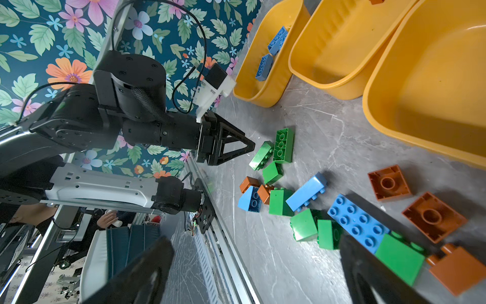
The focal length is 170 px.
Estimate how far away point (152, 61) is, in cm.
21.8
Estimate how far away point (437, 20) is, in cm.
18.9
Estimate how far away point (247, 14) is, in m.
0.74
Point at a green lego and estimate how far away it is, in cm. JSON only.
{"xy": [402, 257], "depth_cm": 15.9}
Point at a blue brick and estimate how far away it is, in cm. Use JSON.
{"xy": [314, 186], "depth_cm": 24.8}
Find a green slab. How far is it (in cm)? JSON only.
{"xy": [279, 208], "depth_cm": 28.3}
